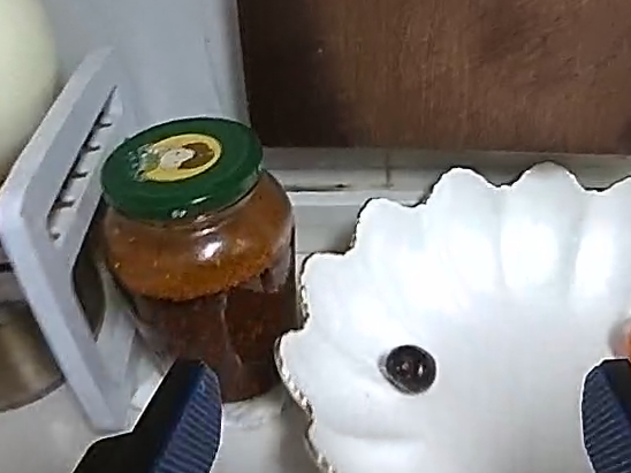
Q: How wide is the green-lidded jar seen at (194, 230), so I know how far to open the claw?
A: About 9.5 centimetres, judging by the image.
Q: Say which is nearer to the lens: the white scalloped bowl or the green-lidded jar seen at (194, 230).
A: That's the green-lidded jar.
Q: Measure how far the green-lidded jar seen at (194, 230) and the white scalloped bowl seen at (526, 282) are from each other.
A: The distance is about 22.3 centimetres.
